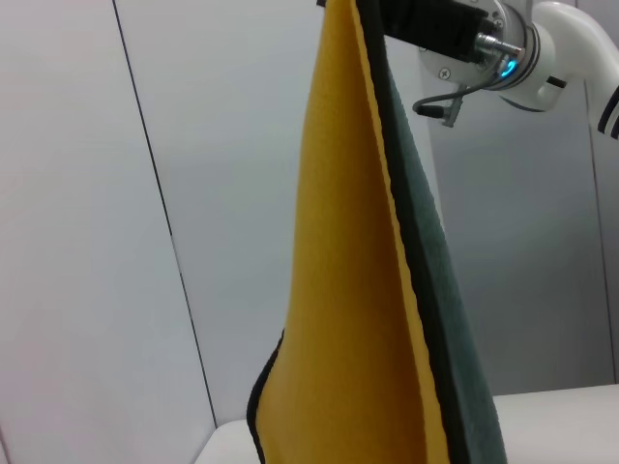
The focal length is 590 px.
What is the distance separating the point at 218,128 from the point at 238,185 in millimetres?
81

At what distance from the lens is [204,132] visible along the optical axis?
79.5 cm

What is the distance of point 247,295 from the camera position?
2.742 feet

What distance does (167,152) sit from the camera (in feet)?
2.626

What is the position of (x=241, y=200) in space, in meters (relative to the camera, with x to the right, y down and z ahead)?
(-0.085, -0.047, 0.811)

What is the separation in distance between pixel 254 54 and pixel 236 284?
314mm

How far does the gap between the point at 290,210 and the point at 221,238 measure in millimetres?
104

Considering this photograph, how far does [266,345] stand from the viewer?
0.849 metres

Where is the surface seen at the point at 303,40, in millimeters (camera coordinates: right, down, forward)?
(0, -255, 773)

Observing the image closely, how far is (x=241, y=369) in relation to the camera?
0.856 m

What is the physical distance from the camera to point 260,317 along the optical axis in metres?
0.842

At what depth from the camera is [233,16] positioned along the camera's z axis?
2.519ft

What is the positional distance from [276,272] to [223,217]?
0.346 ft

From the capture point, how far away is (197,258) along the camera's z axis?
2.712ft

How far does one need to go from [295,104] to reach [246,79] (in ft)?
0.238

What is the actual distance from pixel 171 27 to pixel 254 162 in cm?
20.3

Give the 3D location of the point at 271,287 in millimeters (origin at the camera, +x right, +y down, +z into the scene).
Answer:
(-45, 75, 834)

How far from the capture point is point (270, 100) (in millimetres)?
787
